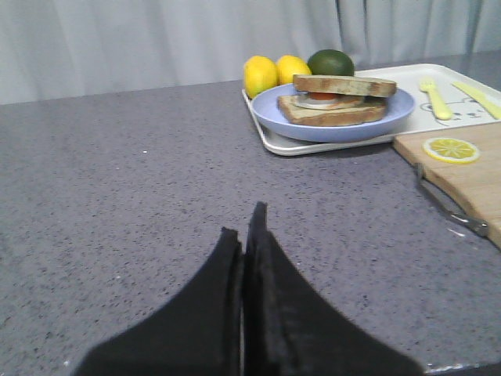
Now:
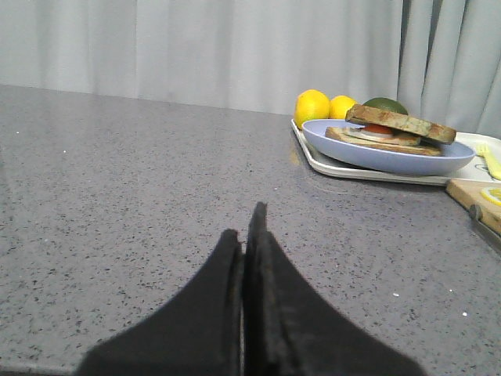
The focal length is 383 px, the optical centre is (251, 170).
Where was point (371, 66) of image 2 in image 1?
[311, 13]
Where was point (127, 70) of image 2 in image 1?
[65, 69]
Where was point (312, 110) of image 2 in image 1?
[260, 79]
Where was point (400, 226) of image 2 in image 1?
[352, 202]
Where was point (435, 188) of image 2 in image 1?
[383, 145]
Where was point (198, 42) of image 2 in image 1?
[130, 25]
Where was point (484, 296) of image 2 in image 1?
[425, 264]
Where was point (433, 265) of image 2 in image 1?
[382, 241]
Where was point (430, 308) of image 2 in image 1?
[380, 289]
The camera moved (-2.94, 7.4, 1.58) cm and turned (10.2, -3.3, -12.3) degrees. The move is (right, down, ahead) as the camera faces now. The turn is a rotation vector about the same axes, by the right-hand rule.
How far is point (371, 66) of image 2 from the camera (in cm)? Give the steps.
In image 1: (311, 13)
Lens distortion: small
Corrected for the turn = (311, 13) rotated by (-10.2, 3.3, 12.3) degrees = (354, 104)
Disparity in y = 104 - 66 = 38 px
Pixels from centre = 104 - 170 = -66 px
Depth = (focal length * move down - pixels from centre * move ahead) / disparity = (383 * 7.4 - (-66) * 1.58) / 38 = (2834.2 - (-104.28)) / 38 = 2938.48 / 38 = 77.3 cm
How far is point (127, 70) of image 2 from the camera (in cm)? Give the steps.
In image 1: (65, 69)
Lens distortion: small
Corrected for the turn = (65, 69) rotated by (-10.2, 3.3, 12.3) degrees = (115, 108)
Disparity in y = 108 - 70 = 38 px
Pixels from centre = 108 - 170 = -62 px
Depth = (focal length * move down - pixels from centre * move ahead) / disparity = (383 * 7.4 - (-62) * 1.58) / 38 = (2834.2 - (-97.96)) / 38 = 2932.16 / 38 = 77.2 cm
